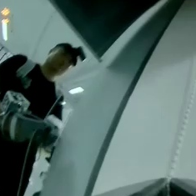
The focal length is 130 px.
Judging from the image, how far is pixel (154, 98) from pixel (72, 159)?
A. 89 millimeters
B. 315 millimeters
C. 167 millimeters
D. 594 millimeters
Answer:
B
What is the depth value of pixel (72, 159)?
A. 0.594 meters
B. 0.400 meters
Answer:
B
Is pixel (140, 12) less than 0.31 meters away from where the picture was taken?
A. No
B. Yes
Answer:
A
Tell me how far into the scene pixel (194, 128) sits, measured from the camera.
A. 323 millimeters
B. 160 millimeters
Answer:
B
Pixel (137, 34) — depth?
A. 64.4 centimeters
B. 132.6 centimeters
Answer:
A
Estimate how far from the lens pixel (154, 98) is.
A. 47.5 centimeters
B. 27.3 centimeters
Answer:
B
